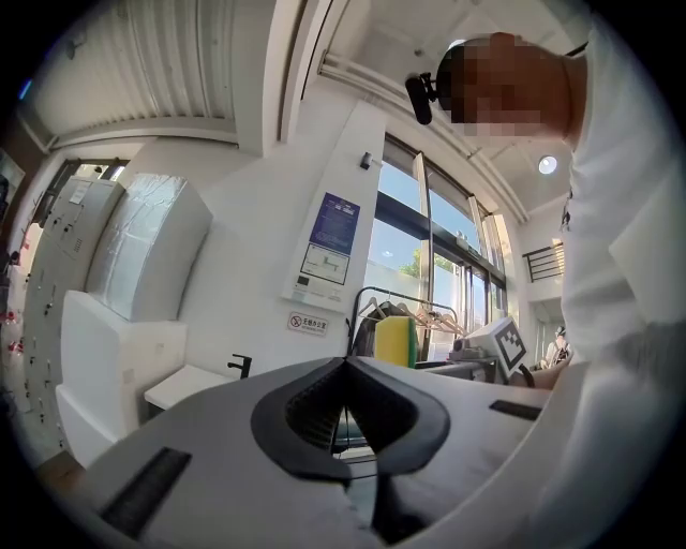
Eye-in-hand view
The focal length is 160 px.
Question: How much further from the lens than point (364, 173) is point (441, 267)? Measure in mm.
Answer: It's 615mm farther away.

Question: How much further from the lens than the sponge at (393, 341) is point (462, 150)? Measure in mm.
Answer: It's 2179mm farther away.

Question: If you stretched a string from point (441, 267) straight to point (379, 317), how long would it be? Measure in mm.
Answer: 1505mm or so.

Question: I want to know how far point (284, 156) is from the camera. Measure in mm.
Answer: Approximately 1193mm.

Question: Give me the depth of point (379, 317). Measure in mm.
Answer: I'd estimate 1083mm.

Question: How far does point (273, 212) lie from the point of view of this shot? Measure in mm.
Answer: Roughly 1063mm.

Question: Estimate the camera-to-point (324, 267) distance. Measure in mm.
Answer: The camera is 1069mm from point (324, 267).

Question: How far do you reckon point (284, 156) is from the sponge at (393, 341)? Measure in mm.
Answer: roughly 1625mm

